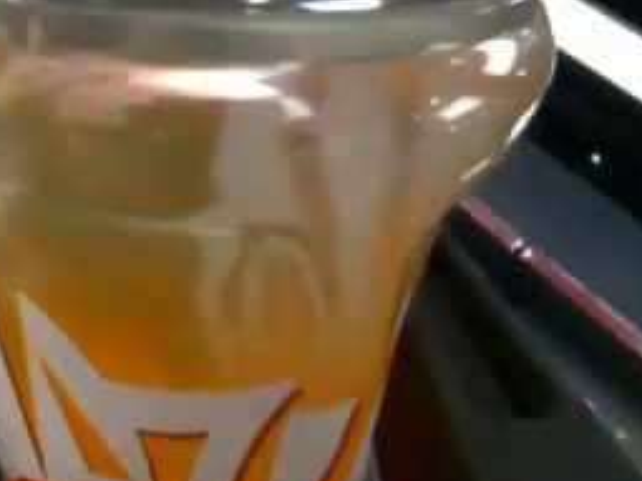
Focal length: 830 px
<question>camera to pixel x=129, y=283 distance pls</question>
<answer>about 6.8 centimeters</answer>
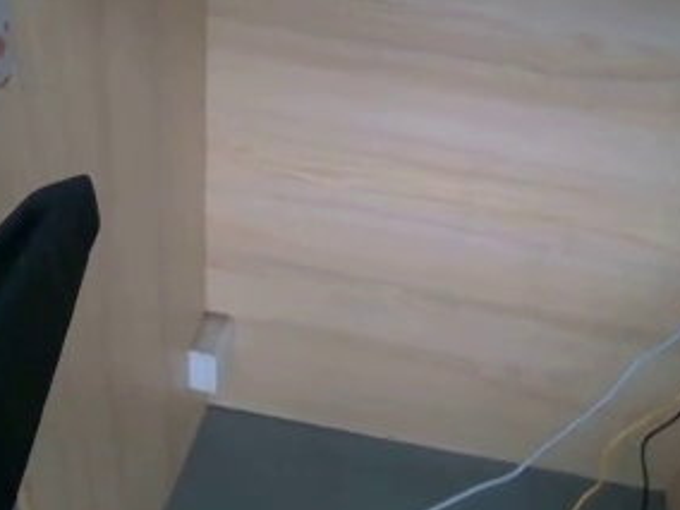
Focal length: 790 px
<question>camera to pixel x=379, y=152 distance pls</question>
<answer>about 90.9 centimeters</answer>
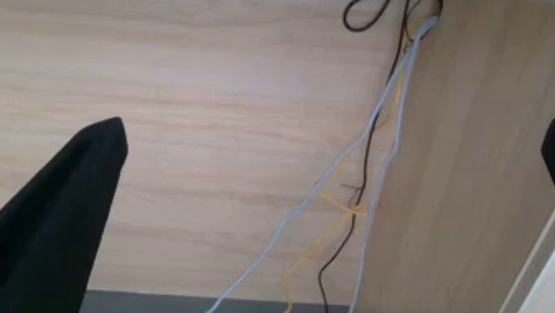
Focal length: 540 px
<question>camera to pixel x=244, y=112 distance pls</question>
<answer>about 89.8 centimeters</answer>
